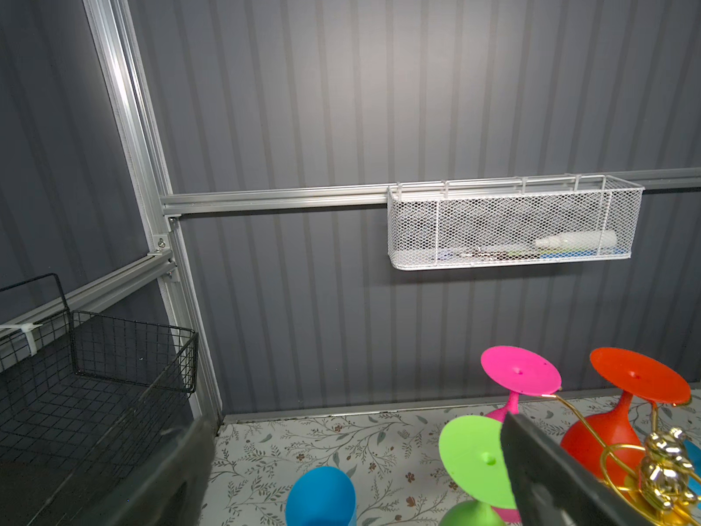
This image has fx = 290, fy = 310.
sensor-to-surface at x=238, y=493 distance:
530mm
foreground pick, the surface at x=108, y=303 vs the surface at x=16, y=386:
The surface at x=16, y=386
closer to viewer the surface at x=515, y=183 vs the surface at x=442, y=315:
The surface at x=515, y=183
